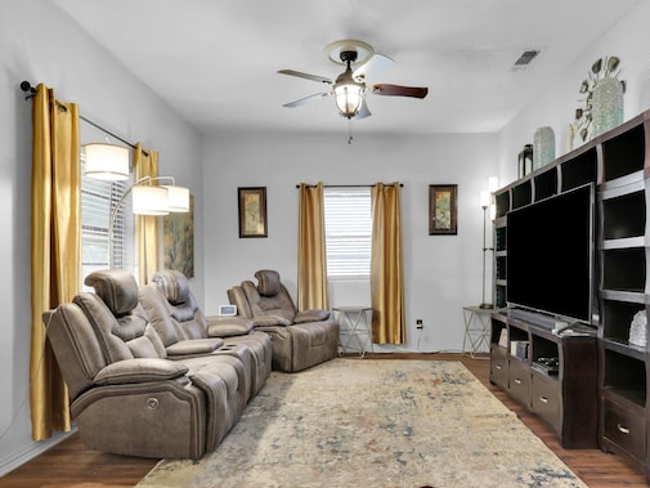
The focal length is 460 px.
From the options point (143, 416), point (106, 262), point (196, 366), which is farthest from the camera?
point (106, 262)

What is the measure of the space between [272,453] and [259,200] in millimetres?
3972

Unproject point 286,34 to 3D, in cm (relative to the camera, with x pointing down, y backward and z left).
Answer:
(-154, -348, 28)

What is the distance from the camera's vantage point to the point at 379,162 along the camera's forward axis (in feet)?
20.0

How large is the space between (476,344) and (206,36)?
15.2 ft

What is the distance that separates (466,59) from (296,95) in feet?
5.62

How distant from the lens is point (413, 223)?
19.8 feet

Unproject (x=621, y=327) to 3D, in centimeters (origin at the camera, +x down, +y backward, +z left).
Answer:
(50, -263, -178)

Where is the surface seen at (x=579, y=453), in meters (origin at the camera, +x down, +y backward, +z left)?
(1.25, -2.59, -1.52)

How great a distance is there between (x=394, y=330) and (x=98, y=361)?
3870mm

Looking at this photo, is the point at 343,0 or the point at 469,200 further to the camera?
the point at 469,200

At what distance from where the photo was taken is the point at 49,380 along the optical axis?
2.83 meters

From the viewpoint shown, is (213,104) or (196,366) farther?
(213,104)

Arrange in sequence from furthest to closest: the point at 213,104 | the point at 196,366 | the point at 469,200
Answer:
1. the point at 469,200
2. the point at 213,104
3. the point at 196,366

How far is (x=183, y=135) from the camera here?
5.54 meters

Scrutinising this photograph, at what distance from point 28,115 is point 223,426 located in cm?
221

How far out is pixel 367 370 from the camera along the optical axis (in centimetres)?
480

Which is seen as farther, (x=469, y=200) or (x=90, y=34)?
(x=469, y=200)

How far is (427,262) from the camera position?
19.7 feet

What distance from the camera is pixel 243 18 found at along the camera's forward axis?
130 inches

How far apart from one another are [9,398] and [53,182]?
129 centimetres

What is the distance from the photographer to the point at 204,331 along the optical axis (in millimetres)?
4199

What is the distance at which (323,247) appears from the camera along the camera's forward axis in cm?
595
